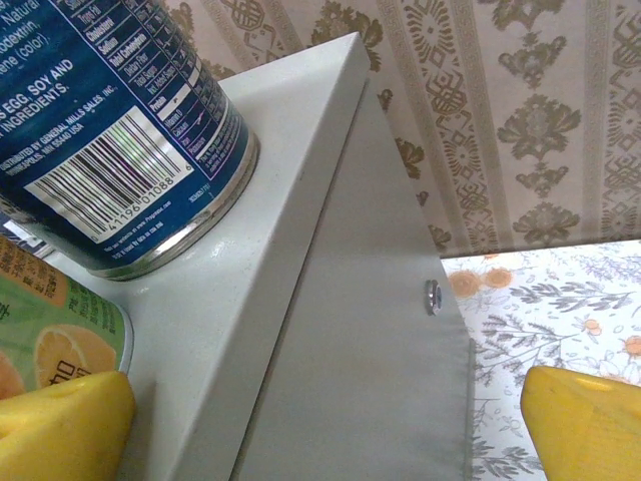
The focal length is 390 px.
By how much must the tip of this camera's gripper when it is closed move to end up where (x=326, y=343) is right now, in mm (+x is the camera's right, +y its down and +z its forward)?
(0, 0, 43)

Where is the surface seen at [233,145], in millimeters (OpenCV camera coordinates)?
(-31, -32, 134)

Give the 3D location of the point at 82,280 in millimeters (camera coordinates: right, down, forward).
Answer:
(-93, 15, 150)

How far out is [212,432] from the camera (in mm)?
89

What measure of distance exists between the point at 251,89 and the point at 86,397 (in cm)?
15.9

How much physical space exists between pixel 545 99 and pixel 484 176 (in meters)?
0.098

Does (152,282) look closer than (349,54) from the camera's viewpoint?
Yes

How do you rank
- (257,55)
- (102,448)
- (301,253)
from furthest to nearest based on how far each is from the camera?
(257,55), (301,253), (102,448)

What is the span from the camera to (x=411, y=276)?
0.235 meters

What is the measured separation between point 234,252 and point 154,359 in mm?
37

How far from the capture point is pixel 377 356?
0.176m

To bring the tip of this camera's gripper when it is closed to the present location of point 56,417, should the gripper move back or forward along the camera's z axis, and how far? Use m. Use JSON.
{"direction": "back", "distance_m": 0.024}

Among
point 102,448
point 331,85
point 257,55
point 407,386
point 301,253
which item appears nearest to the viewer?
point 102,448

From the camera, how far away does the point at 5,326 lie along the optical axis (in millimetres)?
81

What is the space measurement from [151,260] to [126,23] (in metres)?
0.069

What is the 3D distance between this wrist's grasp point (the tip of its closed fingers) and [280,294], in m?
0.033

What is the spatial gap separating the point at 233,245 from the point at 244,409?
4.8 cm

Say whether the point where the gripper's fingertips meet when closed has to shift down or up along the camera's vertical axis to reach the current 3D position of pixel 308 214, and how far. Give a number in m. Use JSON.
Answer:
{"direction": "up", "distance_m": 0.044}

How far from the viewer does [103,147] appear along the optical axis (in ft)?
0.343

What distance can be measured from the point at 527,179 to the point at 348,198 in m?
0.323

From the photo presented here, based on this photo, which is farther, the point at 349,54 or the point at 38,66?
the point at 349,54

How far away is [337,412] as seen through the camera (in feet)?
0.454

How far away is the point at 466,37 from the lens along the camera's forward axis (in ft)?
1.029

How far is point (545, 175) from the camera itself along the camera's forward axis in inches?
15.76

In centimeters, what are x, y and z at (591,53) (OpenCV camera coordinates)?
(21.1, -14.7, 30.4)

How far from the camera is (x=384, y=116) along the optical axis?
0.213 meters

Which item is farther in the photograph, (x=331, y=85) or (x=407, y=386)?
(x=407, y=386)
